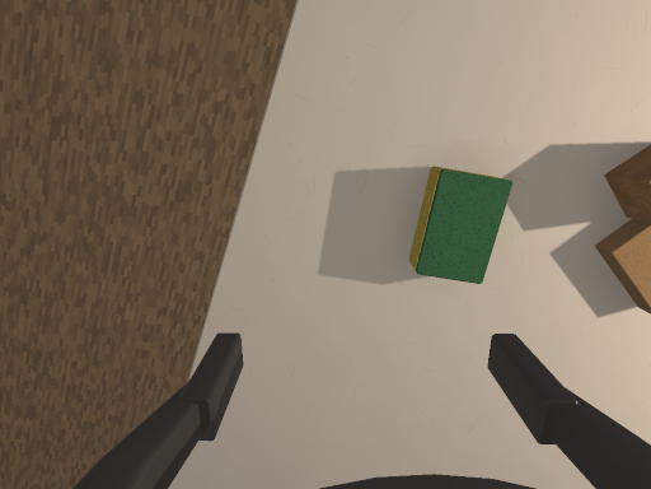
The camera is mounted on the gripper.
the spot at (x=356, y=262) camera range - 16.0 inches
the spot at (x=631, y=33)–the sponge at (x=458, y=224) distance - 9.4 inches
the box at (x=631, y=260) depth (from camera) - 14.8 inches
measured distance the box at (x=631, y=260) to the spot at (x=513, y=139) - 6.9 inches
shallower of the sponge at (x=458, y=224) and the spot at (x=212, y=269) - the sponge at (x=458, y=224)
